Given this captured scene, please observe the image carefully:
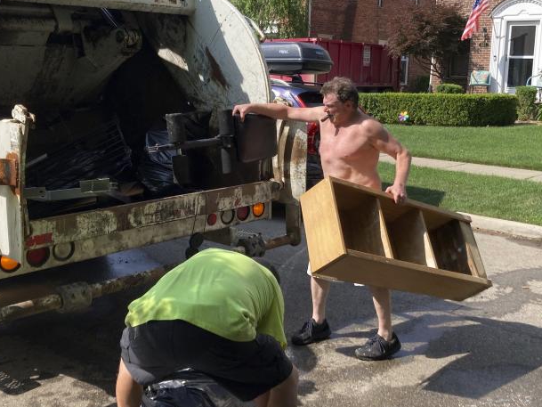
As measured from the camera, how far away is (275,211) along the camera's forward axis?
7.59 m

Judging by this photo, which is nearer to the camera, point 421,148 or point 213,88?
point 213,88

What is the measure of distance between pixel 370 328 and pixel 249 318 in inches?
92.0

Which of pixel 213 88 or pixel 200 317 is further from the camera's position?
pixel 213 88

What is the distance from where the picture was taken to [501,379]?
406cm

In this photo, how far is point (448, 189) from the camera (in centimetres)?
878

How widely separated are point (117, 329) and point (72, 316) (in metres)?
0.41

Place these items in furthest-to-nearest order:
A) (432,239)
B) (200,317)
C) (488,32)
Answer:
(488,32) → (432,239) → (200,317)

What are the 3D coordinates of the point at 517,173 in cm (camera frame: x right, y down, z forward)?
(332, -41, 995)

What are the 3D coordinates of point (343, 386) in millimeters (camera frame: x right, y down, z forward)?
(386, 970, 3932)

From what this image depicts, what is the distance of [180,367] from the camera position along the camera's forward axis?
106 inches

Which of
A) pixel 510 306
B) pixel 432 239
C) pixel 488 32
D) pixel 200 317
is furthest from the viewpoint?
pixel 488 32

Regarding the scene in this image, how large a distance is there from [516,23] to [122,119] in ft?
55.9

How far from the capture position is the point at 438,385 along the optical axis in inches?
157

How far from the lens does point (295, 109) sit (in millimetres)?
4575

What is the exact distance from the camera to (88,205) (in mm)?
4252

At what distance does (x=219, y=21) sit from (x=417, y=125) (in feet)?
40.7

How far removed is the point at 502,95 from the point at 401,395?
14169mm

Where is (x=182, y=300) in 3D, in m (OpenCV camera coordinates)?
(-0.31, 0.34, 2.61)

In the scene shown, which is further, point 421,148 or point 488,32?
point 488,32

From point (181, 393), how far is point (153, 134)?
2729mm

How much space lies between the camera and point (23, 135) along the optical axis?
10.5 feet

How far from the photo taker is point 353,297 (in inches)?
213
